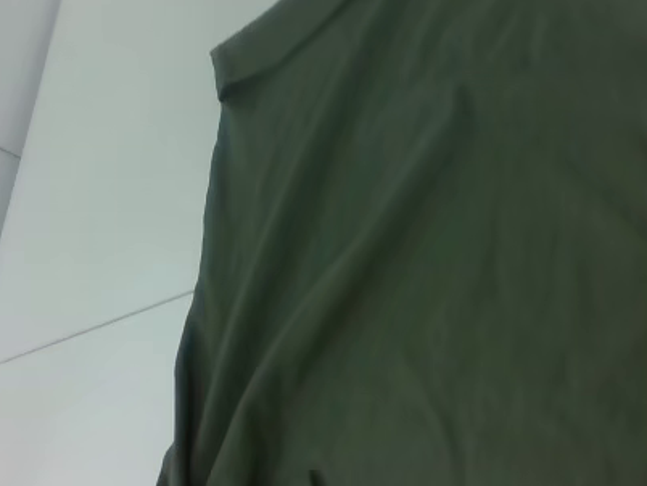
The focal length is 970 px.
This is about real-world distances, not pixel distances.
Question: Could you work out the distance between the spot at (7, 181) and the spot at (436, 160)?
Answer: Close to 62.2 cm.

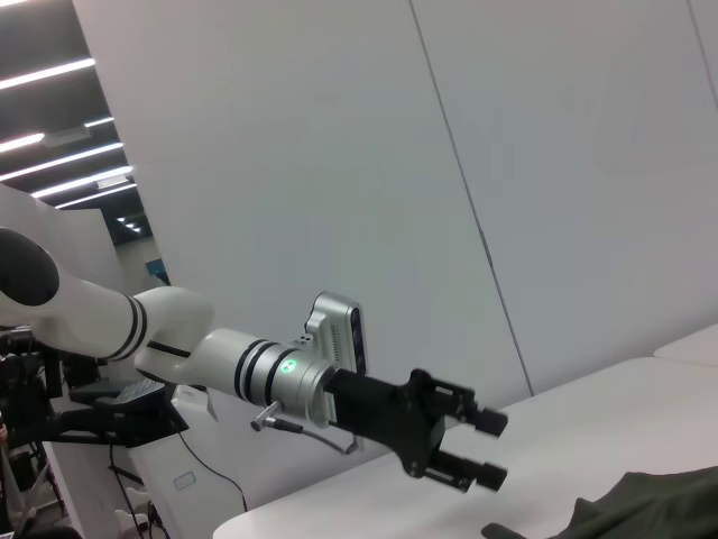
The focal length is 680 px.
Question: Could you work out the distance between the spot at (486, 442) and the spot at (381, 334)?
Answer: Close to 19.1 cm.

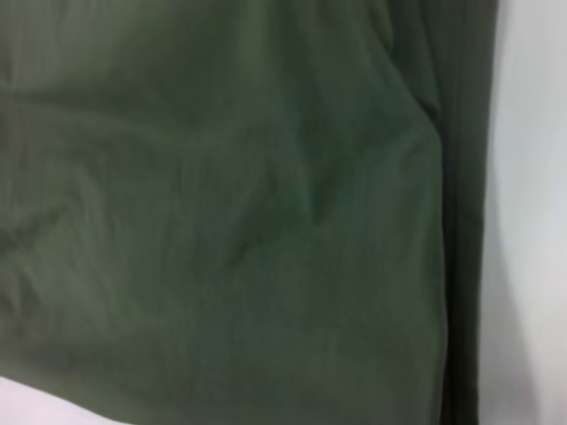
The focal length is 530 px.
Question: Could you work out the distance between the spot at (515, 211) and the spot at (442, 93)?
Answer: Close to 4.9 cm.

